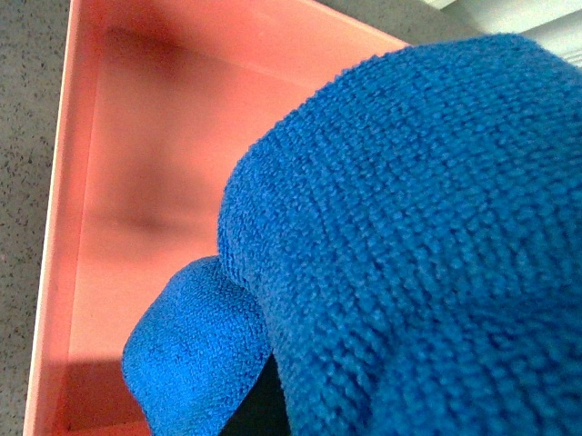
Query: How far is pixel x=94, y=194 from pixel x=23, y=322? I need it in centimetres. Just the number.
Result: 10.2
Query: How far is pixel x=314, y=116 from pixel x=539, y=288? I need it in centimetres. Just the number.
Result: 5.1
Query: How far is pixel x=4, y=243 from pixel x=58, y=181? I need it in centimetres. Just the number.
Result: 12.4
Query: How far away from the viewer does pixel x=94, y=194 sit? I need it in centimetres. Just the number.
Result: 27.4
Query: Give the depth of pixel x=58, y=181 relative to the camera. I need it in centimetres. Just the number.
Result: 17.1
